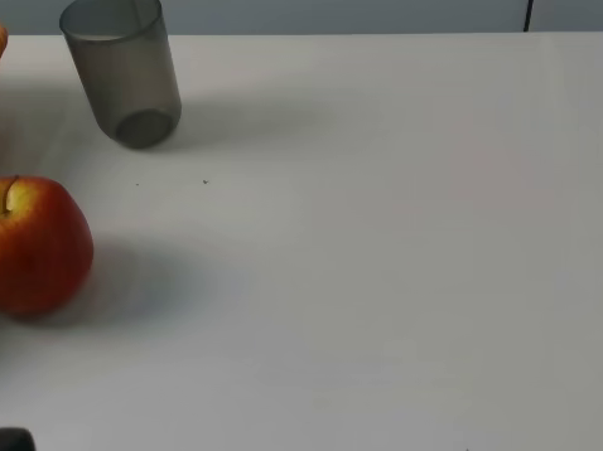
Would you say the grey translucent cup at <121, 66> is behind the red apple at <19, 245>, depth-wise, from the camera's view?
yes
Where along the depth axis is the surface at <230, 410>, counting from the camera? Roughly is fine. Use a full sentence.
From where the picture was taken, the surface at <230, 410> is about 17in away.
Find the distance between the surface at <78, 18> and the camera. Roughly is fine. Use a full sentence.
The distance from the camera to the surface at <78, 18> comes out to 21in.
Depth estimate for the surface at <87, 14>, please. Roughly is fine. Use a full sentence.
The range from the camera to the surface at <87, 14> is 21in.
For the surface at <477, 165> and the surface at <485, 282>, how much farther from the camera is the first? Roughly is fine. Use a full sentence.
Seen from the camera, the surface at <477, 165> lies further off than the surface at <485, 282> by about 3in.
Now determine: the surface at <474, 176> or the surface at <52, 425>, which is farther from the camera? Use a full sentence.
Of the pair the surface at <474, 176> and the surface at <52, 425>, the one farther out is the surface at <474, 176>.
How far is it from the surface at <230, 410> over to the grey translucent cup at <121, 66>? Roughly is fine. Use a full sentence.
In the real scene, the surface at <230, 410> and the grey translucent cup at <121, 66> are separated by 10in, point to point.
